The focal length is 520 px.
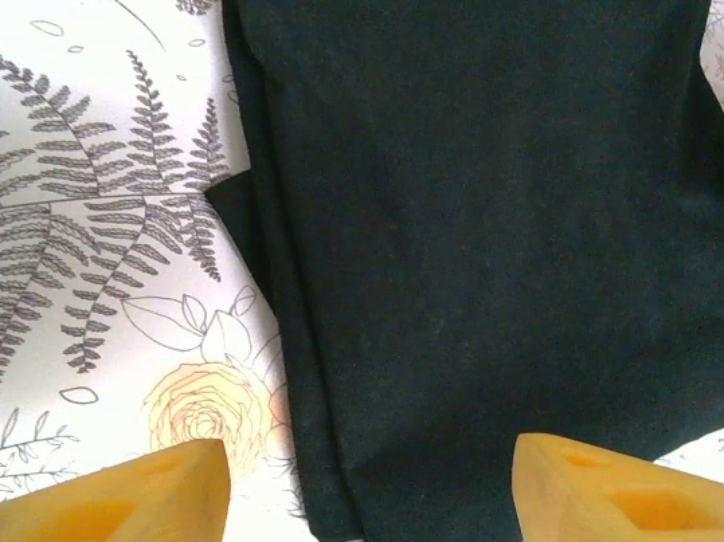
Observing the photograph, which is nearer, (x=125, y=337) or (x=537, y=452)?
(x=537, y=452)

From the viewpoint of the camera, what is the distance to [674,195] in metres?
0.26

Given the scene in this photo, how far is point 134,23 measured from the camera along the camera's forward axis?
0.17 m

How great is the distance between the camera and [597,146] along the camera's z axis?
24.7 cm

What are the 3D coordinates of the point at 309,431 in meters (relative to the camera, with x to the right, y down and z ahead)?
(-0.016, 0.050, 0.164)

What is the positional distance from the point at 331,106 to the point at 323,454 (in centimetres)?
11.9

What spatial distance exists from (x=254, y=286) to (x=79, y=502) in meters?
0.10

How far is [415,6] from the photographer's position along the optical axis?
0.21 meters

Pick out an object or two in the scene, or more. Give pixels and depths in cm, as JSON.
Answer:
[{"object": "black tee", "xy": [492, 212], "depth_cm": 20.6}, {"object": "floral table cover", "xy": [62, 212], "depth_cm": 14.9}]

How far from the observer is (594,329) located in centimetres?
22.0

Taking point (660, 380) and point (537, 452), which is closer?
point (537, 452)

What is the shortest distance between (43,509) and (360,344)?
0.11 metres

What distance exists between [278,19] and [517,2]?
119 millimetres

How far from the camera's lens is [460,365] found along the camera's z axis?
0.19 metres

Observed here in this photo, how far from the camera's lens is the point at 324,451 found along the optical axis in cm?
16.5

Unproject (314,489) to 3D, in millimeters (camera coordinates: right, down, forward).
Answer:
(-15, 68, 162)

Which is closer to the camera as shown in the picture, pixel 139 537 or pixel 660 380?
pixel 139 537

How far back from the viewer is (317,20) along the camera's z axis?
190 millimetres
